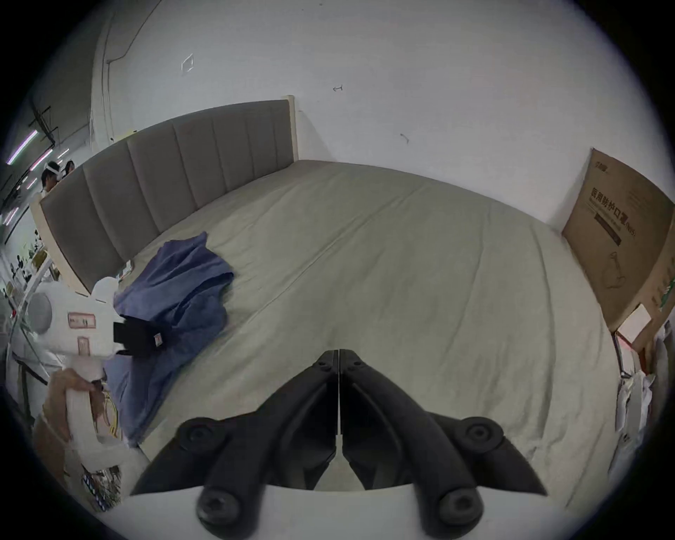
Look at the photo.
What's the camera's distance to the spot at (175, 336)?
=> The depth is 232mm.
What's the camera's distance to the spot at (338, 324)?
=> The depth is 272mm.
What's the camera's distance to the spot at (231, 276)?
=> The depth is 340mm.
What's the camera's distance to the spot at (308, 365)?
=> The depth is 229mm.
